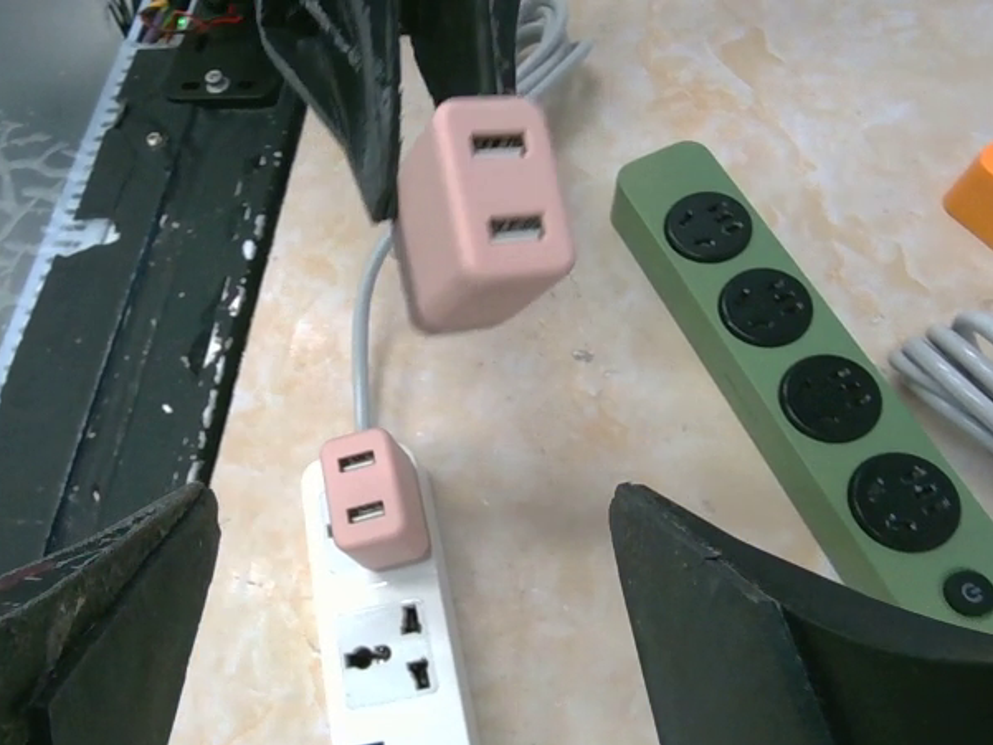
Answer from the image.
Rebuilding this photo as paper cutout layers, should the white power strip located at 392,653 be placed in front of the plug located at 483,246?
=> No
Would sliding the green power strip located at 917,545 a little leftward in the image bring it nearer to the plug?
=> Yes
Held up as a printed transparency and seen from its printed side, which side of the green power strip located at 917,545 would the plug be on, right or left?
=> Left
